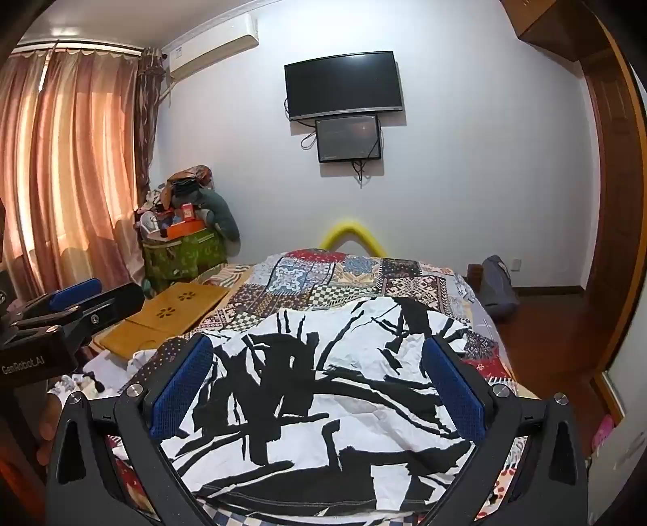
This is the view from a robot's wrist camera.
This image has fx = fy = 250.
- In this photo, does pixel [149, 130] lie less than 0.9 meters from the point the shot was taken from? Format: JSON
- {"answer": false}
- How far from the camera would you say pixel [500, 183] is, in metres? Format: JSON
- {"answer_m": 1.3}
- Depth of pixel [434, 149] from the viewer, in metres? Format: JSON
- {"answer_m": 1.3}
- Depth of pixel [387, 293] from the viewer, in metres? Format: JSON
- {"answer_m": 0.8}
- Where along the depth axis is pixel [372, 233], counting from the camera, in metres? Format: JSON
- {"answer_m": 1.7}
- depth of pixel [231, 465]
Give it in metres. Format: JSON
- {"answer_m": 0.2}
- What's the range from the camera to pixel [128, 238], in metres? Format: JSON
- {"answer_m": 1.6}
